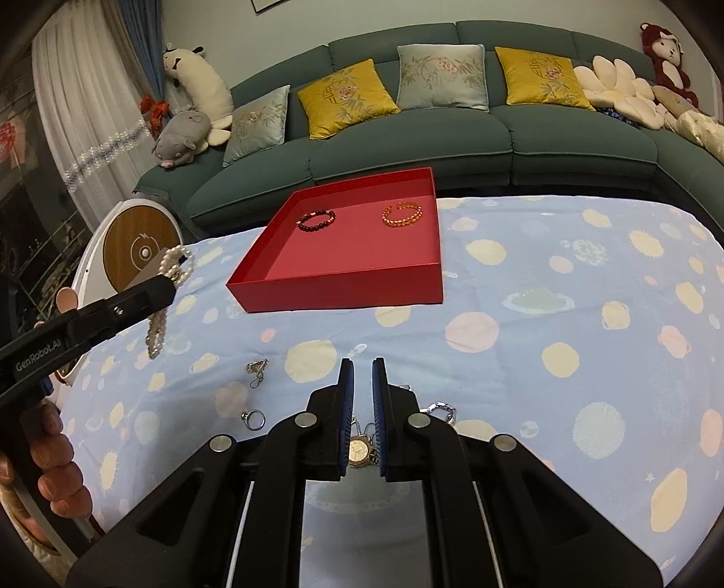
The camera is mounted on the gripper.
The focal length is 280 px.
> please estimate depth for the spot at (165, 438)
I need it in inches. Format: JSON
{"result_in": 8.6}
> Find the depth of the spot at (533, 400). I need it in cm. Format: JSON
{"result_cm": 16.7}
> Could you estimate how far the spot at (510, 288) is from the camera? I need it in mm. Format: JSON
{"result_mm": 249}
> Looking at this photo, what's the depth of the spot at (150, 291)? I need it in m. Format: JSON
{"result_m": 0.117}
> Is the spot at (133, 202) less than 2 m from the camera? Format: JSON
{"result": true}
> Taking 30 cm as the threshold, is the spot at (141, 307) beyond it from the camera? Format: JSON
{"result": false}
